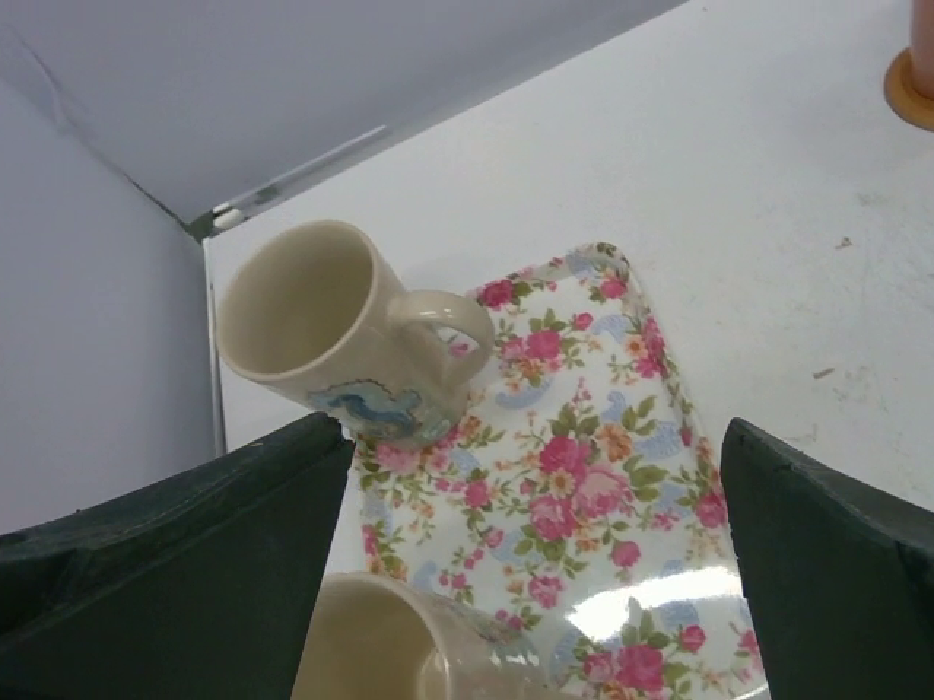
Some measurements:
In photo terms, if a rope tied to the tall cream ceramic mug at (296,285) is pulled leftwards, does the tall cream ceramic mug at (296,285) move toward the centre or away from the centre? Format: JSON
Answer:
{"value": "away from the centre"}
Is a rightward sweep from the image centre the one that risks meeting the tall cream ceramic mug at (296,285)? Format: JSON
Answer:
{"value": "no"}
